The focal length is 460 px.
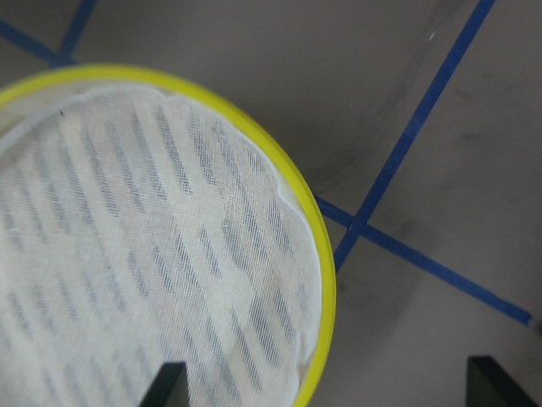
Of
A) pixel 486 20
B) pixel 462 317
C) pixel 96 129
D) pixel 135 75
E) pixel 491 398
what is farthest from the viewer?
pixel 462 317

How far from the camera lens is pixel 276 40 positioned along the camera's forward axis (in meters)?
0.323

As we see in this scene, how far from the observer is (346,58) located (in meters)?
0.322

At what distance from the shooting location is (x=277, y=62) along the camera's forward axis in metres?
0.325

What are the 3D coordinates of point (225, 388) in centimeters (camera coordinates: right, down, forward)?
(-2.6, 10.5, 26.3)

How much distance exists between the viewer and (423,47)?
319 mm

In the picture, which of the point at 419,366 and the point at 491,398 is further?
the point at 419,366

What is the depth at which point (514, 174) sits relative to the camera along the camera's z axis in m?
0.328

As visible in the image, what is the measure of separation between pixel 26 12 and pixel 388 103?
0.264 metres

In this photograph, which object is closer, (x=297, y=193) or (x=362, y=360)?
(x=297, y=193)

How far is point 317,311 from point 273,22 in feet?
0.672

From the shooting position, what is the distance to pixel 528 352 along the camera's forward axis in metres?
0.345

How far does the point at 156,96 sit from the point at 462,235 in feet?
0.783

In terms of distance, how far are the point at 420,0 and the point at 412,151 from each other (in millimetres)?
105

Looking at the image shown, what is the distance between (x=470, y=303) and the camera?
34.2cm

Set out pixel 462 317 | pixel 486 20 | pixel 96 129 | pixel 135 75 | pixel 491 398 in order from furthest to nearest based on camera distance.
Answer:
pixel 462 317, pixel 486 20, pixel 96 129, pixel 135 75, pixel 491 398

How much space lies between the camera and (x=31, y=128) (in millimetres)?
244

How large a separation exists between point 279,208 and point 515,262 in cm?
20.4

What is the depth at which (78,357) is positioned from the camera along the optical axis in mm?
264

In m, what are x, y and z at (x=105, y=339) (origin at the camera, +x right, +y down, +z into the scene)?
(-0.093, 0.076, 0.263)

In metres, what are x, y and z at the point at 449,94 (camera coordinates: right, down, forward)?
(0.129, -0.079, 0.323)

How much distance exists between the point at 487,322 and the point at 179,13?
0.322m
